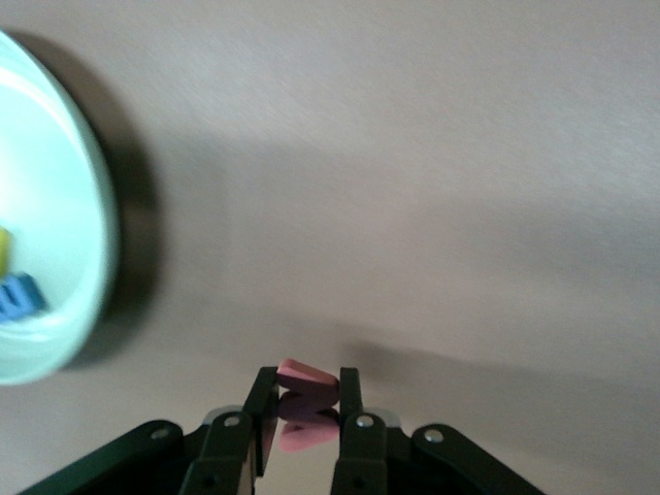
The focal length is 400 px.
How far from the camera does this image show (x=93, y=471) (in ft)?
0.305

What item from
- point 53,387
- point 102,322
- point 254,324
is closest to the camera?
point 254,324

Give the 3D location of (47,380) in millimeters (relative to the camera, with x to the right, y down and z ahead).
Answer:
(-184, 83, 256)

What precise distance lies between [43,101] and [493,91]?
0.721 feet

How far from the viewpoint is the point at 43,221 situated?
0.738ft

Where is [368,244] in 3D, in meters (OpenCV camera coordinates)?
(0.016, -0.003, 0.185)

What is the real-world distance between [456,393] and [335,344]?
0.204 ft

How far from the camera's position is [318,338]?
0.662ft

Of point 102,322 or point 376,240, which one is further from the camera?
point 102,322

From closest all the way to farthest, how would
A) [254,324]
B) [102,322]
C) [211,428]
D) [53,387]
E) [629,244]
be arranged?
1. [211,428]
2. [629,244]
3. [254,324]
4. [102,322]
5. [53,387]

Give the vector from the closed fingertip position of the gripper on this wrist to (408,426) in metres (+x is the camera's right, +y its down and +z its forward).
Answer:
(0.048, 0.026, 0.036)

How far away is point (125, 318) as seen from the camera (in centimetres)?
22.8

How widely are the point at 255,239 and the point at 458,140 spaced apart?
0.343 feet

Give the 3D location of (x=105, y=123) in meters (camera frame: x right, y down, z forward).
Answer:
(-0.117, -0.066, 0.204)

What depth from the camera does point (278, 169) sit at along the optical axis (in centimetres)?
18.8

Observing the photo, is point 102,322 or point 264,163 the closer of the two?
point 264,163

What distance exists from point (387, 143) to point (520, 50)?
62 mm

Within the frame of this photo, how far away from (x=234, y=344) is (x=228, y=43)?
14.9 cm

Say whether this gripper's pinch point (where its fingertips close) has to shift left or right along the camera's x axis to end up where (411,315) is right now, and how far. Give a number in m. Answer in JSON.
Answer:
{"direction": "right", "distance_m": 0.047}

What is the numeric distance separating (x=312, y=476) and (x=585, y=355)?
0.503ft

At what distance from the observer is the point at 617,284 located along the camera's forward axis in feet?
0.535

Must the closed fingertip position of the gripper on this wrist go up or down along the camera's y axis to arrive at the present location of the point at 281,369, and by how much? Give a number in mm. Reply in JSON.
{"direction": "up", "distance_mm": 19}

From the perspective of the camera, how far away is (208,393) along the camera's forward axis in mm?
226

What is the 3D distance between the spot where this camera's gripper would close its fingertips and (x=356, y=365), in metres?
0.042

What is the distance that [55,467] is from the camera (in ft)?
0.893

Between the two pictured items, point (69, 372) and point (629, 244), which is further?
point (69, 372)

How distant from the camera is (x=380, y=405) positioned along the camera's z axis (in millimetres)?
201
